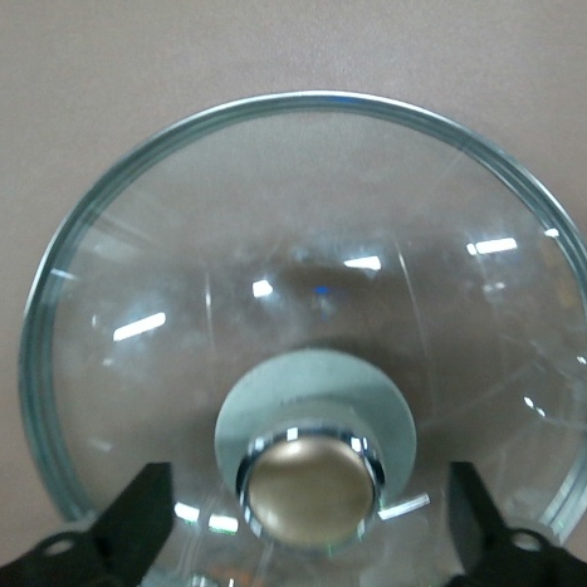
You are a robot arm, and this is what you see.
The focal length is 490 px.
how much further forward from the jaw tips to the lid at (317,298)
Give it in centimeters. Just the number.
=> 3.4
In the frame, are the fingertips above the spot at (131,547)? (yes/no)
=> yes
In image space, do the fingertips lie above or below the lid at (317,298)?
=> below
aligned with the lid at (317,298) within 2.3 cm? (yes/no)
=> no
